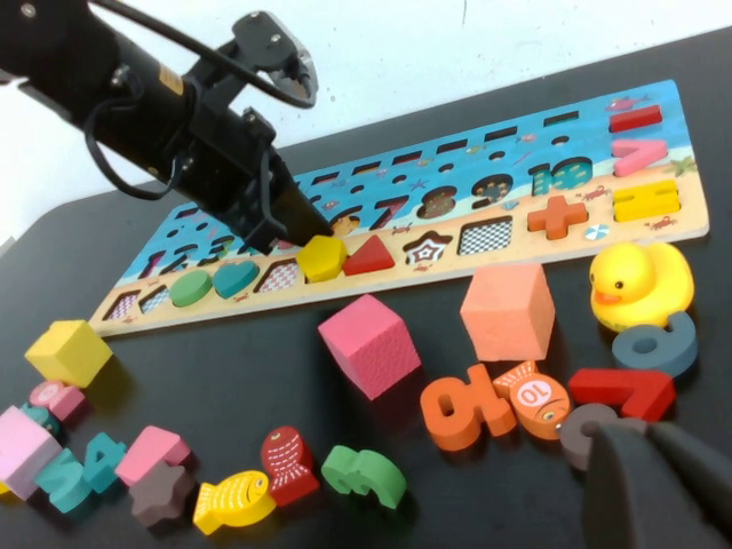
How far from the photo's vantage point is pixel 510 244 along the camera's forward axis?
36.1 centimetres

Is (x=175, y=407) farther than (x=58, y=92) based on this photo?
Yes

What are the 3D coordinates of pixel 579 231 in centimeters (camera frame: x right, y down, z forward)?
(11.2, -2.6, 34.8)

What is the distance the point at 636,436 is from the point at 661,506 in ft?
0.072

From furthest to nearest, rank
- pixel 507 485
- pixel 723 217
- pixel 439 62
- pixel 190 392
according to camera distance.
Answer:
pixel 439 62 → pixel 190 392 → pixel 723 217 → pixel 507 485

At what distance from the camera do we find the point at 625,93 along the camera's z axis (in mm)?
430

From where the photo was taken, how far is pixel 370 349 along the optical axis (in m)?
0.309

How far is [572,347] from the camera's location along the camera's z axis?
30.0 cm

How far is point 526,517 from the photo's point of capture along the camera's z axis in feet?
0.816

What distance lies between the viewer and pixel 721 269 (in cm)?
30.1

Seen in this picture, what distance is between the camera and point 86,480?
0.346 m

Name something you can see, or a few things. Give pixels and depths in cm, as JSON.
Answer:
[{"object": "red seven", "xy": [625, 388], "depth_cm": 26.0}]

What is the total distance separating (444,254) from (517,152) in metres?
0.094

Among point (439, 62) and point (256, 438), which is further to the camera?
point (439, 62)

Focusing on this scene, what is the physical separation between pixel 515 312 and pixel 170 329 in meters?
0.237

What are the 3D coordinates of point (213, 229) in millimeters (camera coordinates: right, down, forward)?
(-106, -40, 511)

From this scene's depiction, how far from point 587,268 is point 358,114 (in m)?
0.290

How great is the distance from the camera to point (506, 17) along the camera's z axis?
491 mm
